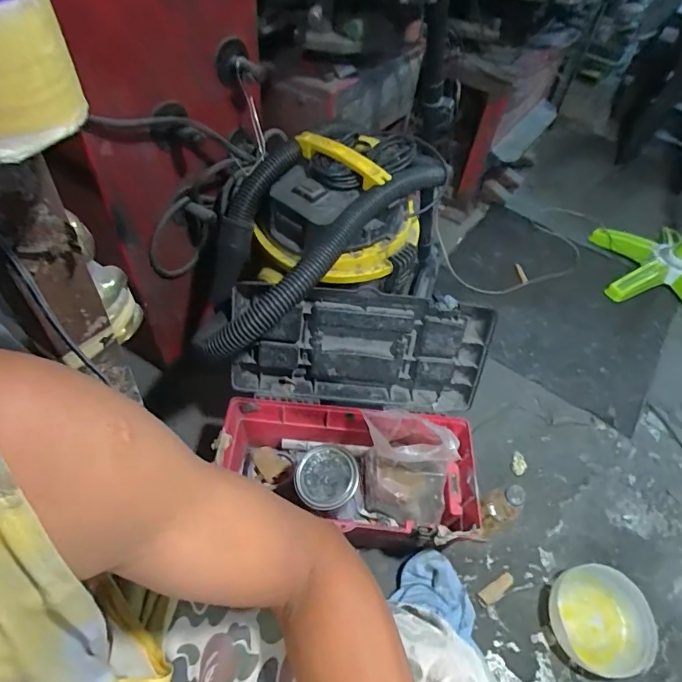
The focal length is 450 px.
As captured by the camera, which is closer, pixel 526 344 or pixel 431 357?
pixel 431 357

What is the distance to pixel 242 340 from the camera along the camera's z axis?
0.595 meters

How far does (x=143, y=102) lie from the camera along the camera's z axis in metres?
0.717

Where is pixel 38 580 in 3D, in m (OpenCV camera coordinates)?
(-0.129, 0.102, 0.193)

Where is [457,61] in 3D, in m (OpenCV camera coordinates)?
(0.313, -0.752, 1.216)

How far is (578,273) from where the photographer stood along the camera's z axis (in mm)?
1393

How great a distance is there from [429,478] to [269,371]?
0.337 m

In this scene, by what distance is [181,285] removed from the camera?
35.34 inches

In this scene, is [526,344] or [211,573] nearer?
[211,573]

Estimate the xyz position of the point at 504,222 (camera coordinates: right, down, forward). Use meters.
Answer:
(0.545, -0.394, 1.507)

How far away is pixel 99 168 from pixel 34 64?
1.757 feet

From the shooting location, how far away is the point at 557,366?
1130 mm

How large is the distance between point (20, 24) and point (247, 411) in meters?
0.685

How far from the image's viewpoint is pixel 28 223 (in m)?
0.291

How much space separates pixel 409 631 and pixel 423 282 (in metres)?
1.012

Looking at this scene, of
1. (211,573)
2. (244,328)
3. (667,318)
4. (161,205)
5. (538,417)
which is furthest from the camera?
(667,318)

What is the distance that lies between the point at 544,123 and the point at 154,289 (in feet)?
4.552

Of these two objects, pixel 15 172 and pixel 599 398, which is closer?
pixel 15 172

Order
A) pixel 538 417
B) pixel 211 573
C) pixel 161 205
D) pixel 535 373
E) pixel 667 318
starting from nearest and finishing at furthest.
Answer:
1. pixel 211 573
2. pixel 161 205
3. pixel 538 417
4. pixel 535 373
5. pixel 667 318

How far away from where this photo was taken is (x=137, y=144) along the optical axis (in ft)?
2.165

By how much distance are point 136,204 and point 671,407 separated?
48.13 inches

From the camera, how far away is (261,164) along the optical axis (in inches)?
30.40

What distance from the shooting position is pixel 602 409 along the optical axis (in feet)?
3.436
